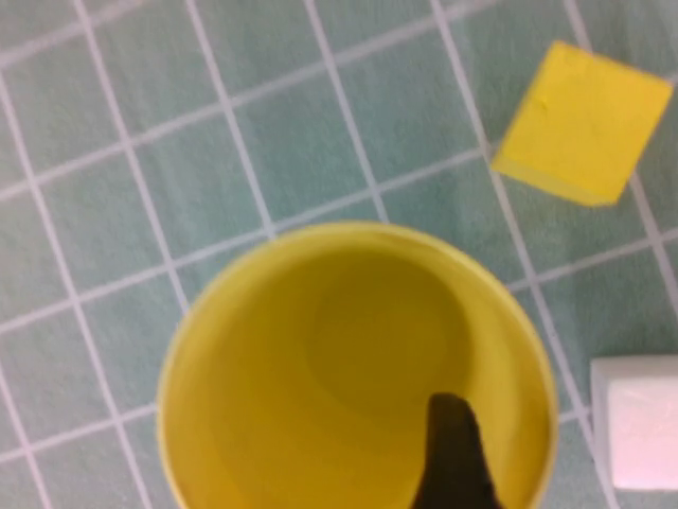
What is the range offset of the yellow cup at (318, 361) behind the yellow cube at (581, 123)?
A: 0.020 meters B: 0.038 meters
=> B: 0.038 meters
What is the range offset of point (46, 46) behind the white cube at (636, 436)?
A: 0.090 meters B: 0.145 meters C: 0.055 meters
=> C: 0.055 meters
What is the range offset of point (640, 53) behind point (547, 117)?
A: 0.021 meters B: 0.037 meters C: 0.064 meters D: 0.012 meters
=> B: 0.037 meters
